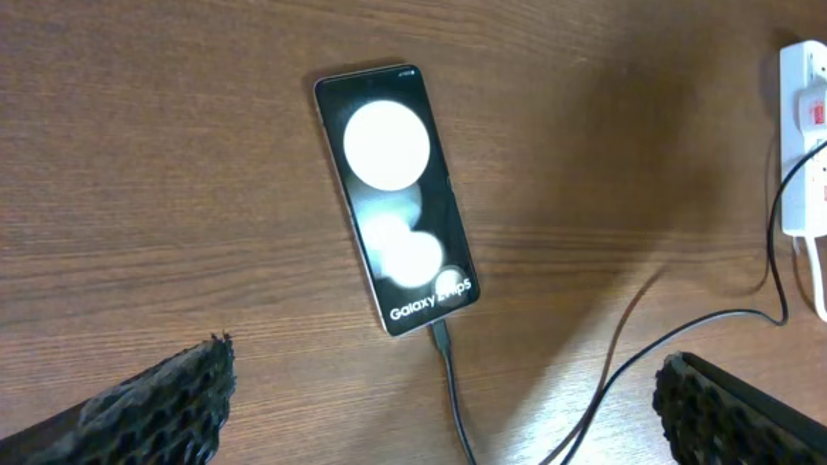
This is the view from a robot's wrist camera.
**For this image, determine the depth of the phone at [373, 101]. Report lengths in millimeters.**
286

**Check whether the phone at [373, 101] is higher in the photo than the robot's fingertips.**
yes

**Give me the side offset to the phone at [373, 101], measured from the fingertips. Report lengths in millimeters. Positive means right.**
-50

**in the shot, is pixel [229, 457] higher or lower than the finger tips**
lower

